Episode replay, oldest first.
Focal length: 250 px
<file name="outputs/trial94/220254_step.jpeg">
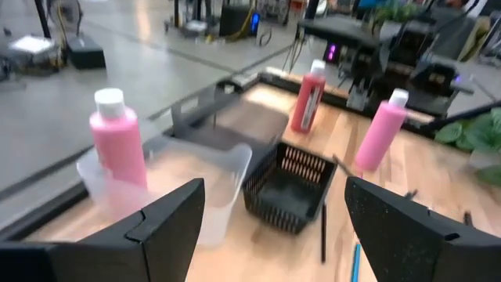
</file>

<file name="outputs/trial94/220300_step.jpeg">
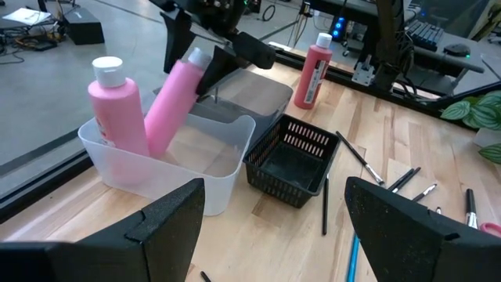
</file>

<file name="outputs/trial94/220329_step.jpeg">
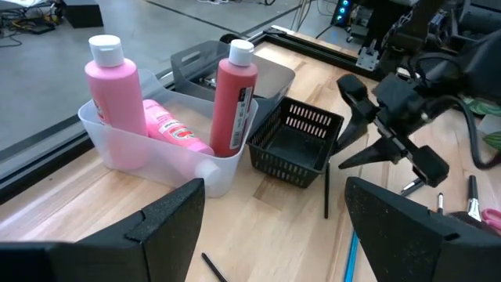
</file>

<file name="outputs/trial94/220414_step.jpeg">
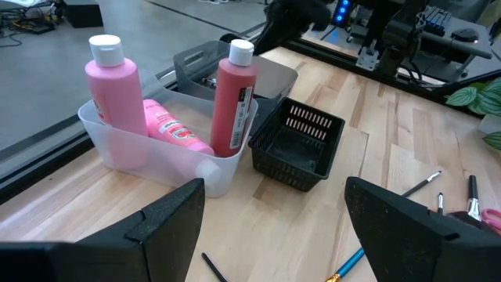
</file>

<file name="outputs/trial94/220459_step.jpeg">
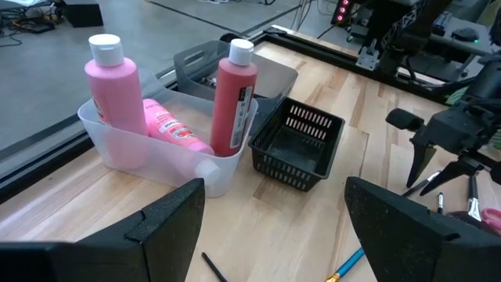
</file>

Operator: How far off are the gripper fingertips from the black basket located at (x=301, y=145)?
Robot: Around 329 mm, I'd say.
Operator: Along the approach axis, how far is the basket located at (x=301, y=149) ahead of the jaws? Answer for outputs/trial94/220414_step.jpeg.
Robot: Approx. 297 mm.
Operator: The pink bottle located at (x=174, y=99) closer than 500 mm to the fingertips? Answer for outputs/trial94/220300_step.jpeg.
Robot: Yes
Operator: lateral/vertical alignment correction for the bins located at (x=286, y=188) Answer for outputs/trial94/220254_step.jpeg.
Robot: Go 47 mm to the right and 168 mm down.
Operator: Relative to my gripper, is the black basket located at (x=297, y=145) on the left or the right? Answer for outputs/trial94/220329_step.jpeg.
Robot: Pretty sure it's right.
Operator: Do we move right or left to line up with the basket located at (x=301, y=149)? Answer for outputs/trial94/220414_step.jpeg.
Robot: From what I can see, right.
